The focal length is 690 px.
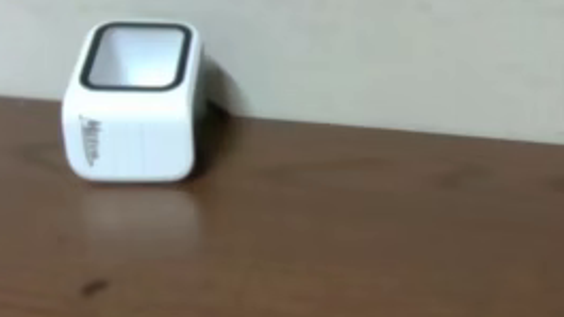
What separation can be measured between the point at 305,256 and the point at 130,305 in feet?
0.35

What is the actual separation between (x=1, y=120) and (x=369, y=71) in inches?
12.41

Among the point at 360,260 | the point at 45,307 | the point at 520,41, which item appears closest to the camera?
the point at 45,307

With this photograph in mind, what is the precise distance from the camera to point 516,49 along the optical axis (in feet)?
1.83

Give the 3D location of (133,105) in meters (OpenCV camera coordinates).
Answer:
(-0.099, -0.035, 0.515)

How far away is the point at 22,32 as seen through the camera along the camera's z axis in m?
0.67

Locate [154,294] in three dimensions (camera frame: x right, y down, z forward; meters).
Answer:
(-0.070, 0.078, 0.411)

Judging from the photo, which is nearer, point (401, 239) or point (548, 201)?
point (401, 239)

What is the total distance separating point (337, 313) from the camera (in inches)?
15.12

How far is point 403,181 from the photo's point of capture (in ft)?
1.72

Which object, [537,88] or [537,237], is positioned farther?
[537,88]

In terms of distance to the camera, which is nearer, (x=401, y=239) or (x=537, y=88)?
(x=401, y=239)

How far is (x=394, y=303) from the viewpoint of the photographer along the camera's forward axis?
1.276 feet

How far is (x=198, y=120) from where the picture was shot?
554mm

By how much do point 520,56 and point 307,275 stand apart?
278mm

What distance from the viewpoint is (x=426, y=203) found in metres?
0.49

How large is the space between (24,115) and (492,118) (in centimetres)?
40.4

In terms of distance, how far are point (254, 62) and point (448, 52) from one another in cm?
16.7

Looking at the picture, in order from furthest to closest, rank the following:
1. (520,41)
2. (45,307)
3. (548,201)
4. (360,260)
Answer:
(520,41), (548,201), (360,260), (45,307)

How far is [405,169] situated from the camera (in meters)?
0.54

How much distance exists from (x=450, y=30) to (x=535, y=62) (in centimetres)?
7.6

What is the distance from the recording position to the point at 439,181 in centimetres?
52.3

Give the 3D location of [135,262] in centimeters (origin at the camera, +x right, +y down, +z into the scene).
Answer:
(-8.6, 6.4, 44.2)
